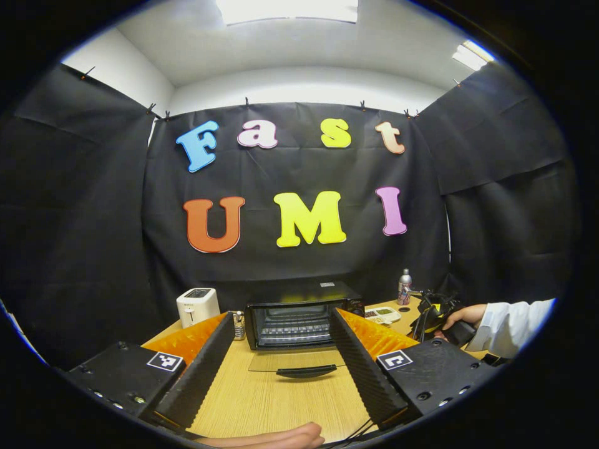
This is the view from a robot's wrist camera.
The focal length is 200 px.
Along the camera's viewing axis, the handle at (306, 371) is 322 millimetres out.
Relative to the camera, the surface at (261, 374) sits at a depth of 352 millimetres.
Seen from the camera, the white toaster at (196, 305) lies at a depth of 537 millimetres.
